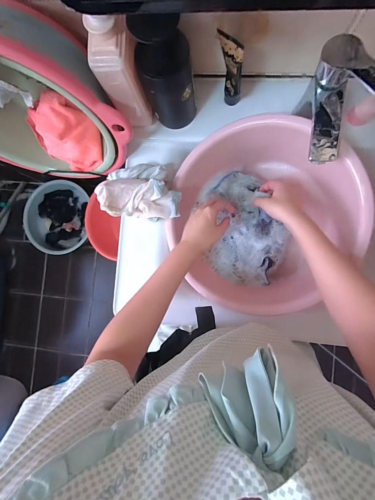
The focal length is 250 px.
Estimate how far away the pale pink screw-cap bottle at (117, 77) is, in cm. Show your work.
Opposite edges: (106, 15), (133, 126)
Actual size ~ 18.3 cm
Size in the image = sqrt((133 - 106)**2 + (126 - 15)**2) = 114 px
Distance = focal length * actual size / size in the image = 250 * 18.3 / 114 = 40.1 cm
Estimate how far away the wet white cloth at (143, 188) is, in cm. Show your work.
Opposite edges: (95, 193), (180, 193)
Actual size ~ 16.4 cm
Size in the image = 180 - 95 = 85 px
Distance = focal length * actual size / size in the image = 250 * 16.4 / 85 = 48.2 cm
